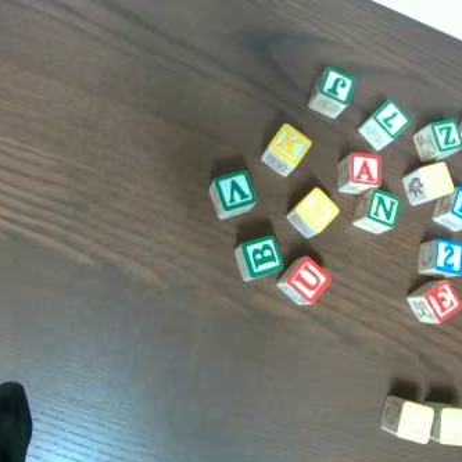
1. To narrow the gap between the blue-lettered block seen at x=457, y=208 and the wooden block seen at x=290, y=144 by nudging only the wooden block seen at x=290, y=144, which side of the wooden block seen at x=290, y=144 do you touch, right or left, in the camera's view?
Left.
2. Which side of the blue-lettered block seen at x=457, y=208, left or right from the camera's view, can a gripper come in from sideways with no risk of bumping the wooden block seen at x=290, y=144?
Right.
3. Gripper shoves the red-bordered cube seen at x=305, y=279 sideways, camera view: which way does it go, right or left?
Right.
